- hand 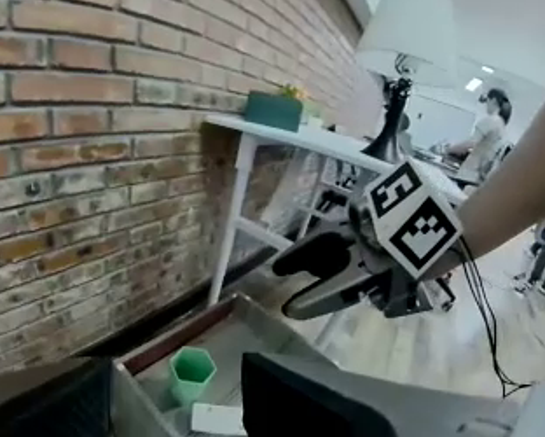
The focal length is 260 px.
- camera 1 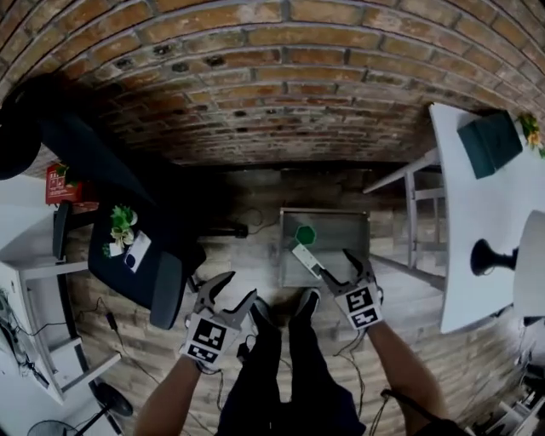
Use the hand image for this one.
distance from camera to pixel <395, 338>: 1.303 m
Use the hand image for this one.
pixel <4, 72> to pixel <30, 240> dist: 0.305 m
